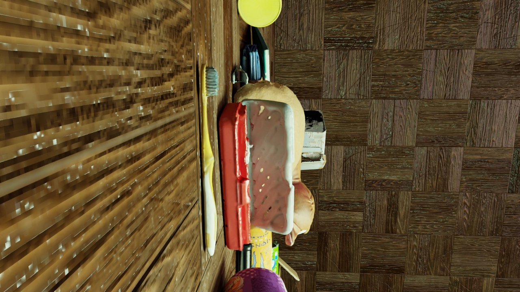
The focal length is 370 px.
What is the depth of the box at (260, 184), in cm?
50.6
